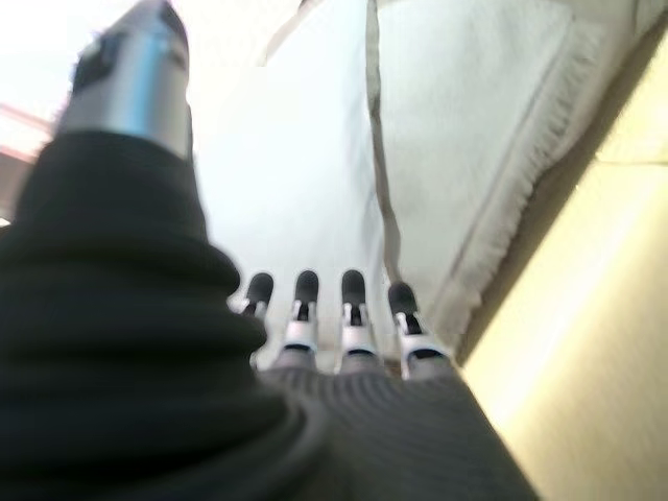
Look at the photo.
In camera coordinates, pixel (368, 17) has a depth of 77 cm.
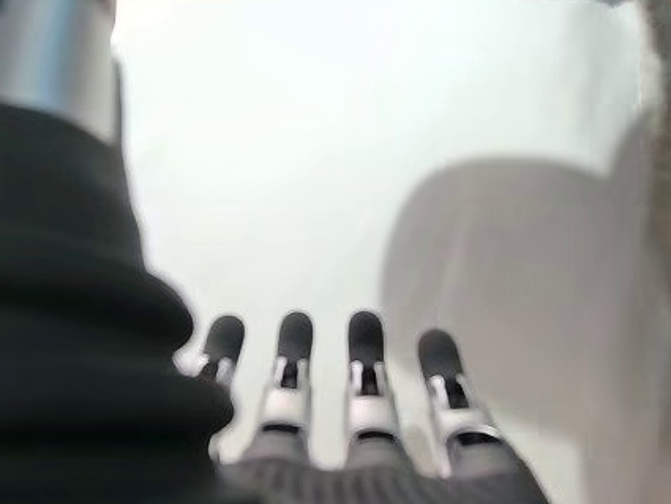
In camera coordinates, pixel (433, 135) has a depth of 40 cm.
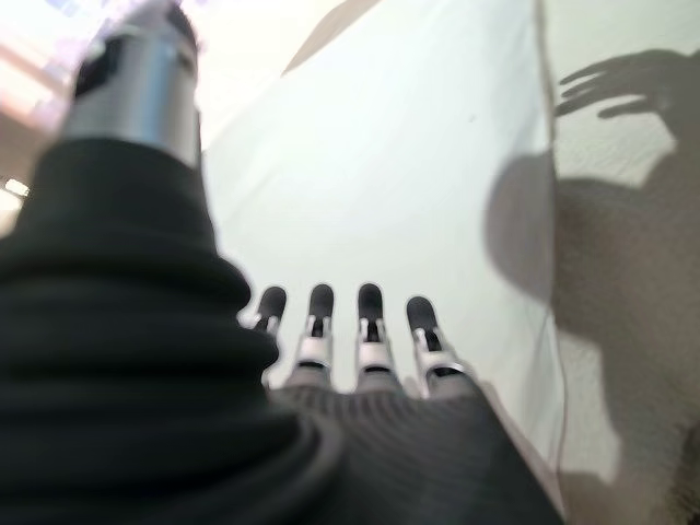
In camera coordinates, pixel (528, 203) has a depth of 35 cm.
